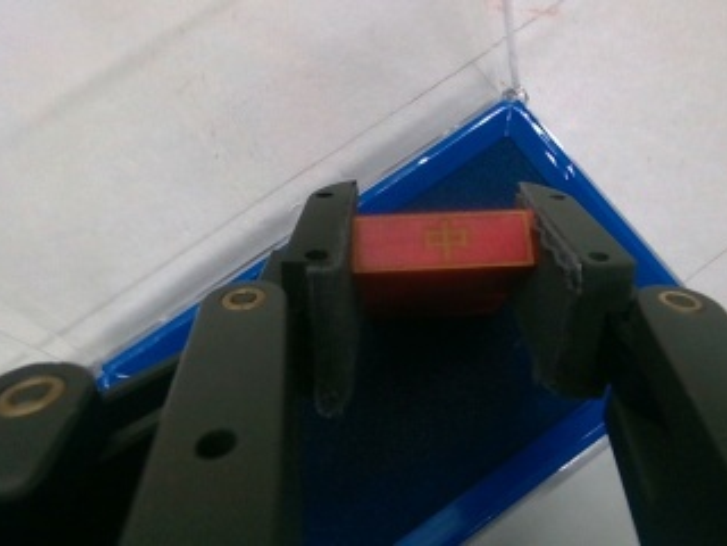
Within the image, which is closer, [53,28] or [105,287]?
[105,287]

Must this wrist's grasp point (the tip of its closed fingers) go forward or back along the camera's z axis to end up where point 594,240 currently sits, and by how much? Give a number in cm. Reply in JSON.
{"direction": "back", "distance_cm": 2.6}

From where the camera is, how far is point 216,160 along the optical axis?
6.22 inches

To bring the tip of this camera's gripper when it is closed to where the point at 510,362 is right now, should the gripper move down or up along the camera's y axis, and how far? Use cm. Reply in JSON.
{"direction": "down", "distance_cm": 2.6}

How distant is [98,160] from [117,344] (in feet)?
0.198

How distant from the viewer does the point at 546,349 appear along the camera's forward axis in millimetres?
86

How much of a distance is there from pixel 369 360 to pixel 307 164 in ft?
0.215

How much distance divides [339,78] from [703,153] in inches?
4.43

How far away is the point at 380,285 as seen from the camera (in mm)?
93

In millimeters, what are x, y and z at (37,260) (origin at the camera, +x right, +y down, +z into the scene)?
(-99, -4, 158)

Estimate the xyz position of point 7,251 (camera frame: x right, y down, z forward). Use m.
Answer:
(-0.109, -0.007, 0.160)

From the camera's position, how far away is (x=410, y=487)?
11.3 centimetres

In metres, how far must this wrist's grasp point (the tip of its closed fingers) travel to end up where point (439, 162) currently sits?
0.034

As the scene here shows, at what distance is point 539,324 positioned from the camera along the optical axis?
89 millimetres

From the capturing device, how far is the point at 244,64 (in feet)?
0.542

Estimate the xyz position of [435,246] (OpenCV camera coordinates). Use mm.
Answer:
(13, -5, 87)

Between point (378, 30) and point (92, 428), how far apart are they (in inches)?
5.69

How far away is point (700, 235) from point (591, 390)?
0.256 feet

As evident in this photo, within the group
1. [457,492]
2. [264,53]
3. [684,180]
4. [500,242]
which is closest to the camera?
[500,242]

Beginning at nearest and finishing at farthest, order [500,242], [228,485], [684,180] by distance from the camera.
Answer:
[228,485] < [500,242] < [684,180]

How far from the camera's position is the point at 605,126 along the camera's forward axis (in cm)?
14.2

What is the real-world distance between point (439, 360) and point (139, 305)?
0.295 feet

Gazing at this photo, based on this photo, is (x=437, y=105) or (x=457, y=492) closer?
(x=457, y=492)

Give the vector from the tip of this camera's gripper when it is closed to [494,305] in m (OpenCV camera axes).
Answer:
(0.017, 0.012, 0.005)

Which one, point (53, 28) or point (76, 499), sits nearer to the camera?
point (76, 499)

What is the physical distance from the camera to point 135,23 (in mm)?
175

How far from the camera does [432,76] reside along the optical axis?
15.5 centimetres
